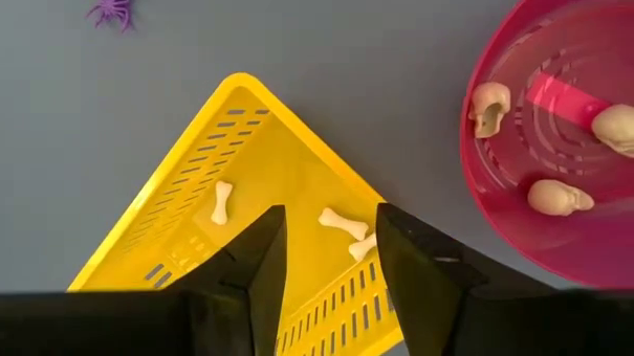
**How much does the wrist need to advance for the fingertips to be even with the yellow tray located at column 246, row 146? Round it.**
0.08 m

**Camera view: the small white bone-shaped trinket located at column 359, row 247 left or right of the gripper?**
right

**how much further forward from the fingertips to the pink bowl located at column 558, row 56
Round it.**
0.05 m

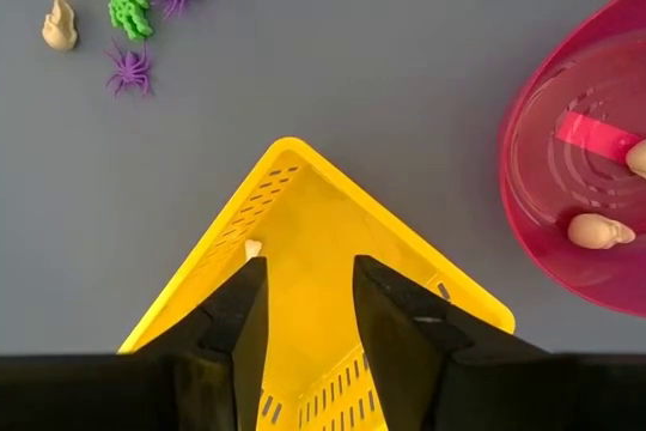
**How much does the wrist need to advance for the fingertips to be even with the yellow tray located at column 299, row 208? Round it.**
0.10 m

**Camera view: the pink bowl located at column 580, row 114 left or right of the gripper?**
right

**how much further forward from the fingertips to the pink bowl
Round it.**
0.07 m

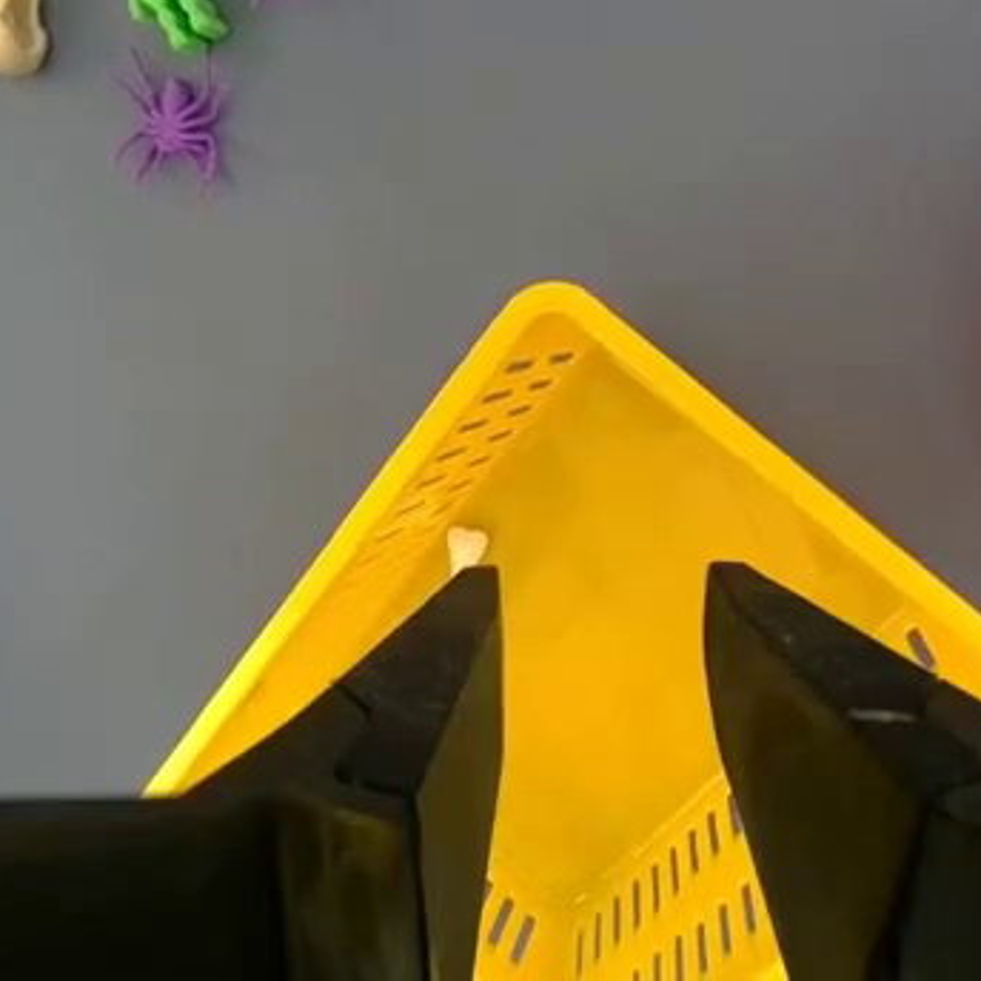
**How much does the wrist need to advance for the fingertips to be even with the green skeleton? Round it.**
0.12 m

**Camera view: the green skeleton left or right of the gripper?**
left

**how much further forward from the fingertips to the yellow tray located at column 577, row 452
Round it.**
0.10 m

